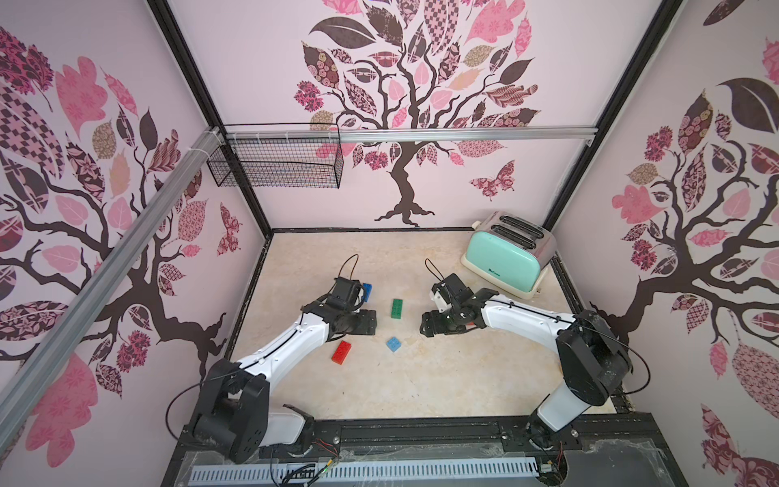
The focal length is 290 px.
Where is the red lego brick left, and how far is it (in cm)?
(339, 355), 88.0 cm
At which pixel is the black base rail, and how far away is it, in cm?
(625, 439), 75.5 cm
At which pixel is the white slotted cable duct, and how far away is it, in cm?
(523, 468), 71.8 cm
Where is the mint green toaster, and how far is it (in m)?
(515, 254), 0.925 m
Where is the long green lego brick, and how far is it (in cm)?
(397, 306), 99.1 cm
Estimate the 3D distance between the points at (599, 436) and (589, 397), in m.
0.440
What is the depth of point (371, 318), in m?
0.798
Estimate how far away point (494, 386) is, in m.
0.841
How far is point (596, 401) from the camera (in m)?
0.466
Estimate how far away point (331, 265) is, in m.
1.121
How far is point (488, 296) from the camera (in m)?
0.654
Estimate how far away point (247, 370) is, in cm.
44.4
